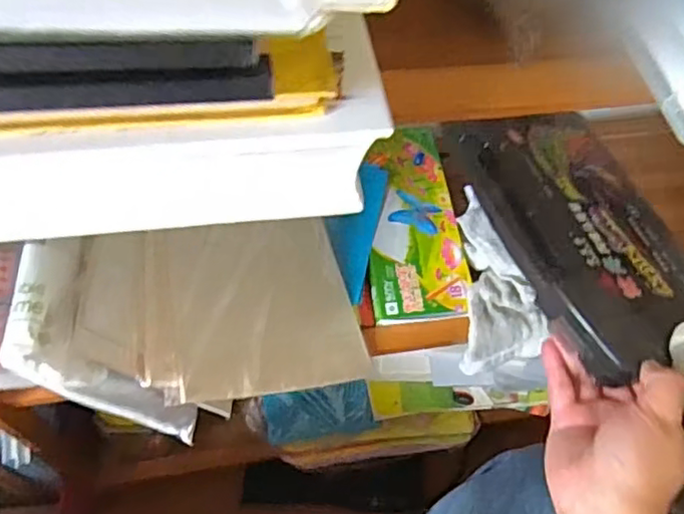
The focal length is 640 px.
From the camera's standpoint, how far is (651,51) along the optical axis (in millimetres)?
288

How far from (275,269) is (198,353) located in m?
0.10

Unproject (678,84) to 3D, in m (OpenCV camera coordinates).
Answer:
(0.147, -0.075, 0.279)

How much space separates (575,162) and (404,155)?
7.05 inches

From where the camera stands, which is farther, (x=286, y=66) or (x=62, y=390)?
(x=62, y=390)

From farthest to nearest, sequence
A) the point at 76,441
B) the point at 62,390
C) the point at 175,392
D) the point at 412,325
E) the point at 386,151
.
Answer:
the point at 76,441
the point at 386,151
the point at 412,325
the point at 175,392
the point at 62,390

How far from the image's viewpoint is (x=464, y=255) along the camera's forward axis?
59.7 centimetres

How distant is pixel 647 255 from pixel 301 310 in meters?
0.27

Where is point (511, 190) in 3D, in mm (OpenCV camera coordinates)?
(124, -49, 469)

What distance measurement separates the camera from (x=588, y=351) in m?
0.40

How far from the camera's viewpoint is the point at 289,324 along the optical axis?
1.700 feet

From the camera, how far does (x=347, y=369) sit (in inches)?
20.77

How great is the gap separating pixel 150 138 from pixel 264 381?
307mm

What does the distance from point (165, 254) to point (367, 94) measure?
0.908ft

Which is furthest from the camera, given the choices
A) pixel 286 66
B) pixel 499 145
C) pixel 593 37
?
pixel 499 145

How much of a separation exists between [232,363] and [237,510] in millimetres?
514

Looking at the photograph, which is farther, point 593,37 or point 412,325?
point 412,325

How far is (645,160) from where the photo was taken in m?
0.83

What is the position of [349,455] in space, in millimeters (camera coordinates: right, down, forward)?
(10, 254, 823)

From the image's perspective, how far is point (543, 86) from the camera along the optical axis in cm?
30.8

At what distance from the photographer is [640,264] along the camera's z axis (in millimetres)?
474

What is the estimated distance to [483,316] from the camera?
0.56m
